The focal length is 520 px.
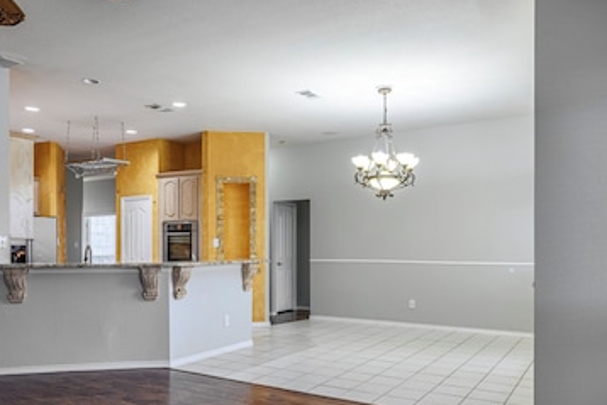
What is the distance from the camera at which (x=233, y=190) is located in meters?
7.91

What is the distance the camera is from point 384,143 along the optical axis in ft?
26.5

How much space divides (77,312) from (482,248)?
5342 mm

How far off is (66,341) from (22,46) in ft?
8.78

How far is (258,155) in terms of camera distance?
784 cm

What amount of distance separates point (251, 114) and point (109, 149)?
11.8 ft

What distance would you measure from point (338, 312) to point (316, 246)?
3.83 feet

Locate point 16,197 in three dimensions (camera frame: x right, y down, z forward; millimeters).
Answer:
(-3738, -56, 6693)

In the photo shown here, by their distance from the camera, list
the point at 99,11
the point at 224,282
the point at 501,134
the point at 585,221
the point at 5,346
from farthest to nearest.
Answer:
the point at 501,134 → the point at 224,282 → the point at 5,346 → the point at 99,11 → the point at 585,221

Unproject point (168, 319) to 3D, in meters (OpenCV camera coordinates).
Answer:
(-1.36, 1.18, 5.11)

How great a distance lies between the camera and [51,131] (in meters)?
7.77

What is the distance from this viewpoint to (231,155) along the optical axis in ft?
25.6

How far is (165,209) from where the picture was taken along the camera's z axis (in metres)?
8.12

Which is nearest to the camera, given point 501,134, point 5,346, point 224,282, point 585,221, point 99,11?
point 585,221

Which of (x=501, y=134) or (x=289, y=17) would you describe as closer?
(x=289, y=17)

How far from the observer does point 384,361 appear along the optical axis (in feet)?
17.6

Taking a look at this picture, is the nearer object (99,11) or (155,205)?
(99,11)

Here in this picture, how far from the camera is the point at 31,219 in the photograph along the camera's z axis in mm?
7027

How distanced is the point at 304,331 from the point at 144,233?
307 centimetres

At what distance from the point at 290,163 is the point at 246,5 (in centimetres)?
540

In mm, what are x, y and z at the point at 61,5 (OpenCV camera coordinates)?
(-1695, -1363, 3740)

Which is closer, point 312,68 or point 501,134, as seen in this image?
point 312,68

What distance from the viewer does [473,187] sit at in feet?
24.7
